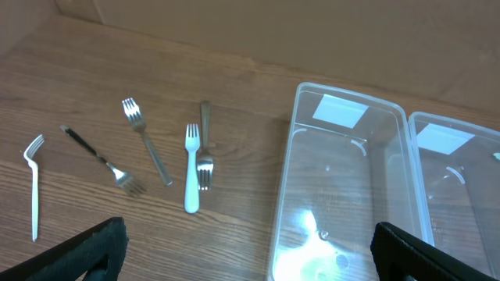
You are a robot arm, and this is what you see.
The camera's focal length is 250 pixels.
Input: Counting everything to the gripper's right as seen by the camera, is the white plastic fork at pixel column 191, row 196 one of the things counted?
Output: No.
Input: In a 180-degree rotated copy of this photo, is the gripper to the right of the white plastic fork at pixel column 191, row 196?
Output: No.
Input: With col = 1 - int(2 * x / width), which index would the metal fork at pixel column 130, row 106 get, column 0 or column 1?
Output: Column 1.
